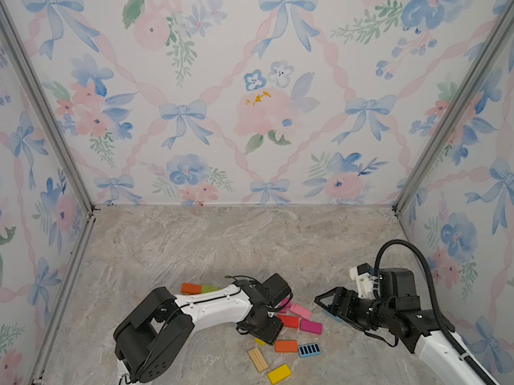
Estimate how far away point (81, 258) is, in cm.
111.2
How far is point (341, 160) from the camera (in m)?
1.123
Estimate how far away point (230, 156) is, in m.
1.105
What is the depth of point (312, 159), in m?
1.122
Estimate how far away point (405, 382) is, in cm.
84.2
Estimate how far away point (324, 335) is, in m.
0.923
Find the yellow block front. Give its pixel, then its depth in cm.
(284, 372), 85.2 cm
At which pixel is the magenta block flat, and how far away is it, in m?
(306, 325), 0.935 m
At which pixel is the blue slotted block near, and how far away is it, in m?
(313, 349), 0.882 m
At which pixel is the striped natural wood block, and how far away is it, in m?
(259, 361), 0.861 m
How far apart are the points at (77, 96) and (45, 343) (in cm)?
72.4
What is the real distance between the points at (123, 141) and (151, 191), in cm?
22.7
